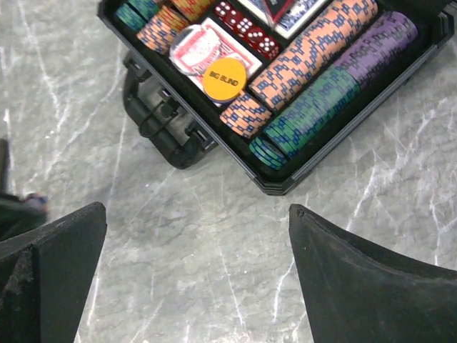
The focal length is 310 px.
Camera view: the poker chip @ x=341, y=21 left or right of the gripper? right
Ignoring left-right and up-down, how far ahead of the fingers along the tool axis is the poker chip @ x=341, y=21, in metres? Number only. 0.210
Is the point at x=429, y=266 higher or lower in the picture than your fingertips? lower
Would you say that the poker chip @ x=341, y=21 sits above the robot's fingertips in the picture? yes
